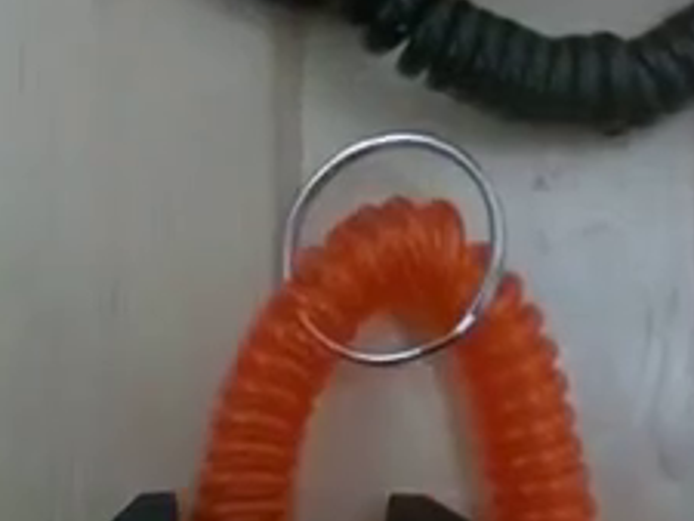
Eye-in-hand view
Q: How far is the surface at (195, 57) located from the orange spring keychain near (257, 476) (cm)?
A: Roughly 5 cm in a straight line.
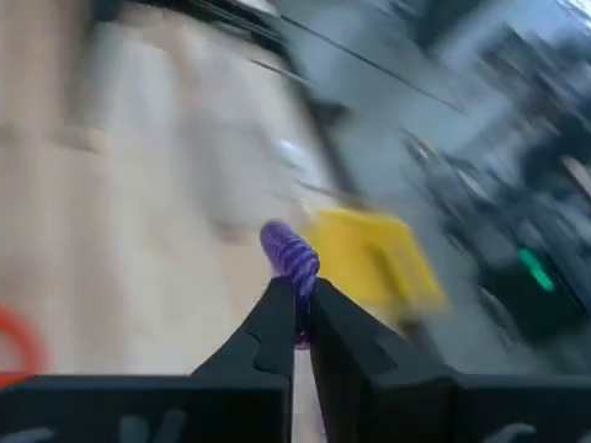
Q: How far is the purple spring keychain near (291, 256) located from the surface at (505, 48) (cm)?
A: Roughly 330 cm in a straight line.
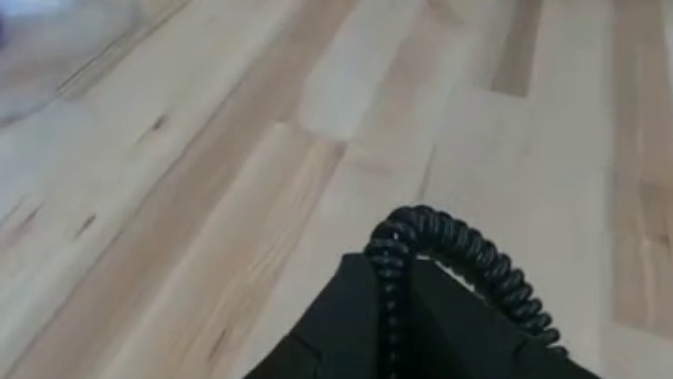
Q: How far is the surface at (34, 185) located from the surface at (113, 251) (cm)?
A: Roughly 6 cm in a straight line.
